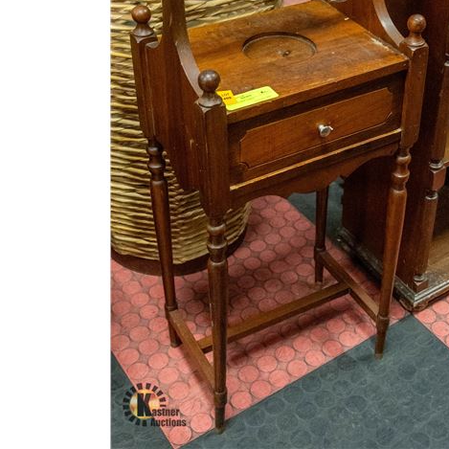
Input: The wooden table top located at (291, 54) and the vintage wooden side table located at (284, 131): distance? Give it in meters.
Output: 0.150
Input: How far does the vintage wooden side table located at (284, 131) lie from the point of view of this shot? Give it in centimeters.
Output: 166.2
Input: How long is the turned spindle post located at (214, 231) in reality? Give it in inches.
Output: 22.2
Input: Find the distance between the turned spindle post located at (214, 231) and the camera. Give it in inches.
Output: 67.0
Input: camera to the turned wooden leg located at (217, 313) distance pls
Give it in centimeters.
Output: 180.0
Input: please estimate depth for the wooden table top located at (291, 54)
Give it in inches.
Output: 68.5
